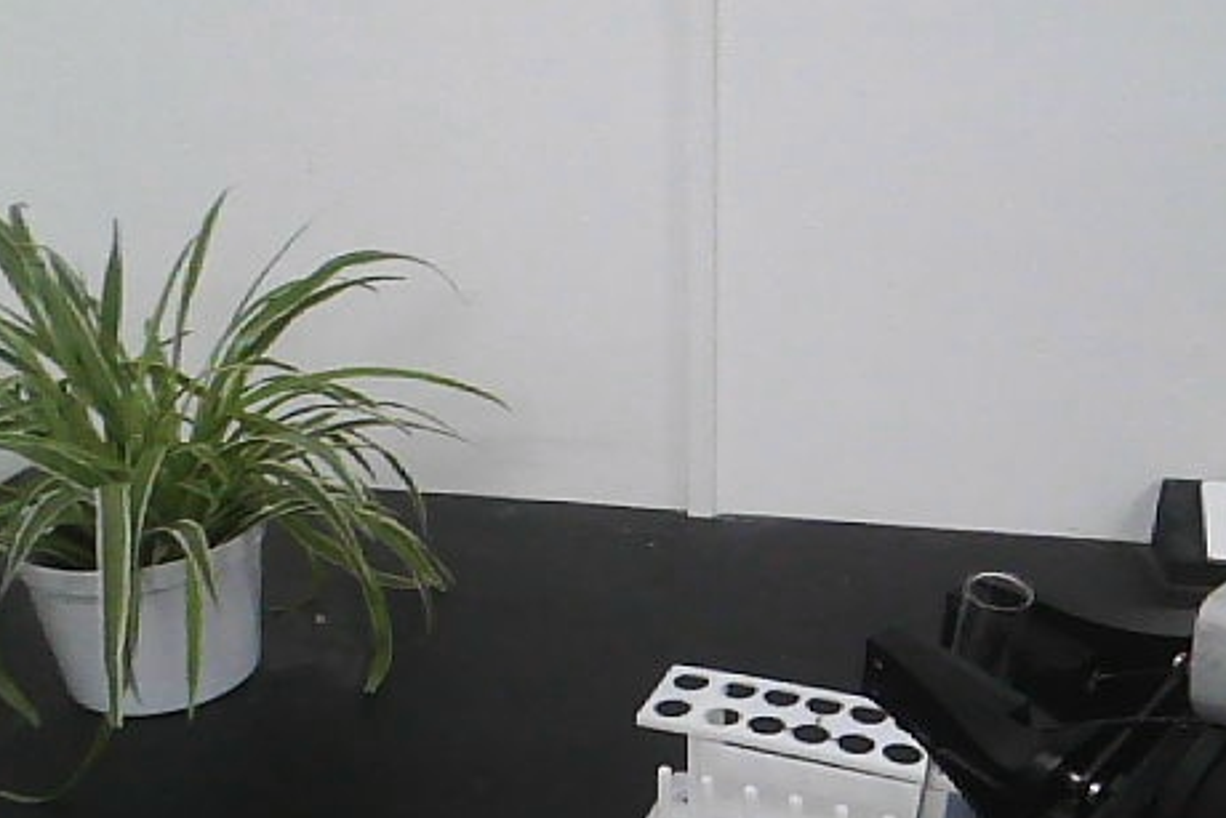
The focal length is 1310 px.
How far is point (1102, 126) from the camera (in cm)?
113.4
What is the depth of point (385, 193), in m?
1.268
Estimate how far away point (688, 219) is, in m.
1.220
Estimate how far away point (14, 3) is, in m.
1.250
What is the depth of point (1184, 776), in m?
0.283
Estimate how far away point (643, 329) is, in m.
1.273
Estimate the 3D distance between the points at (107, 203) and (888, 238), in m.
0.785
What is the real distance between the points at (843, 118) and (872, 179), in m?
0.060
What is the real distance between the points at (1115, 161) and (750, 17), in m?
0.342
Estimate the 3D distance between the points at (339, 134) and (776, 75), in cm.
42.3
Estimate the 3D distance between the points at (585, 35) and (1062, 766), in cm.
103.4
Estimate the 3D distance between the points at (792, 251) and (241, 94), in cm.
54.9
